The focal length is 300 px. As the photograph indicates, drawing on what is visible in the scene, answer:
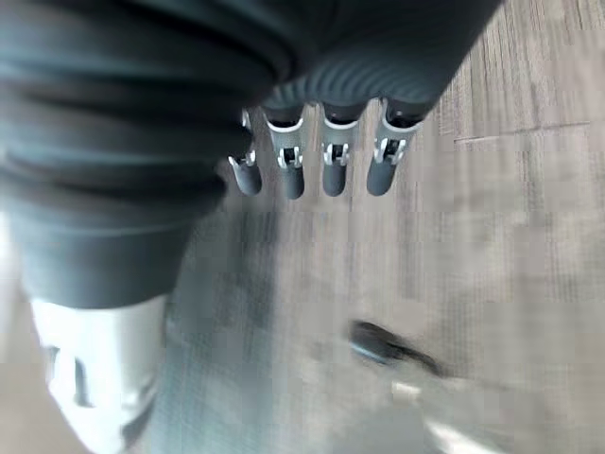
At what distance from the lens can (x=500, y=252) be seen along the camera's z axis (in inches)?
21.44

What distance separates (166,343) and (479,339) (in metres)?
0.693

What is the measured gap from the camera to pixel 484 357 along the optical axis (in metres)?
0.522

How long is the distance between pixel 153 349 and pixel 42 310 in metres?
0.029

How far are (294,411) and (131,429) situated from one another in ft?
1.983

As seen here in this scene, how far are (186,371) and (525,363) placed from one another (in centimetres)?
69.2

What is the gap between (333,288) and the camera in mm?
639

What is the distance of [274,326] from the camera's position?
66.8cm

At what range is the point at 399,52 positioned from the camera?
68mm

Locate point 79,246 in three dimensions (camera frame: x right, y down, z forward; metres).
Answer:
(-0.042, 0.001, 0.061)

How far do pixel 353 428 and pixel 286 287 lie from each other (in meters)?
0.303

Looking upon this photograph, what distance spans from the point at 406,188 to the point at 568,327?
0.359 meters

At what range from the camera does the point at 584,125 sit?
1.751ft

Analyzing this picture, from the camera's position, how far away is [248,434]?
2.114 ft

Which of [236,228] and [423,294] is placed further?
[236,228]

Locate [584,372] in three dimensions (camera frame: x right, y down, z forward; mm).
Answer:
(477, 210, 469)

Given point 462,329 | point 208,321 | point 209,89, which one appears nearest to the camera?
point 209,89

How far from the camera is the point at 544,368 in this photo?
19.27 inches

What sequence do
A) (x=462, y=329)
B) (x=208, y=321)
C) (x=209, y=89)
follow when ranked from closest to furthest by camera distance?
(x=209, y=89)
(x=462, y=329)
(x=208, y=321)

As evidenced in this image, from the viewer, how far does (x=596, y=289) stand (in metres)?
0.485

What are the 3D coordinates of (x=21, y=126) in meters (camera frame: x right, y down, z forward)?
(-0.042, -0.018, 0.046)

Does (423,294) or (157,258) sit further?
(423,294)

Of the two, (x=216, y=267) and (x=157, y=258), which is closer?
(x=157, y=258)
